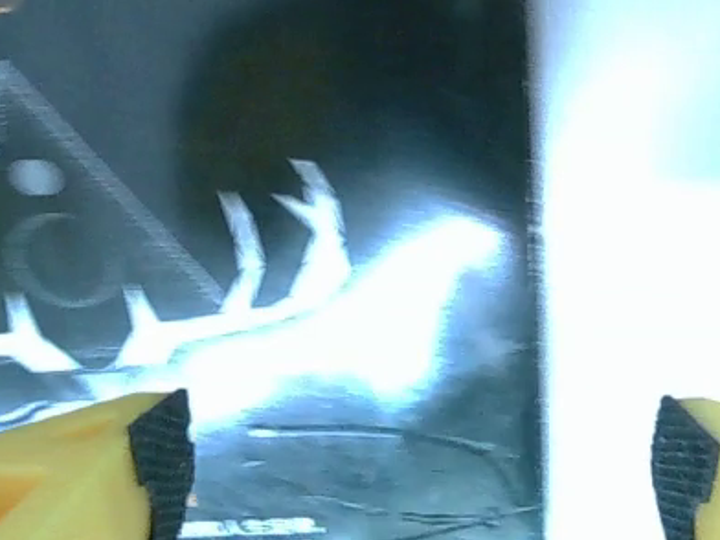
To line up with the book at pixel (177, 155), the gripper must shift left.
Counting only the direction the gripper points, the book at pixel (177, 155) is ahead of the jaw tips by 1.1 inches.
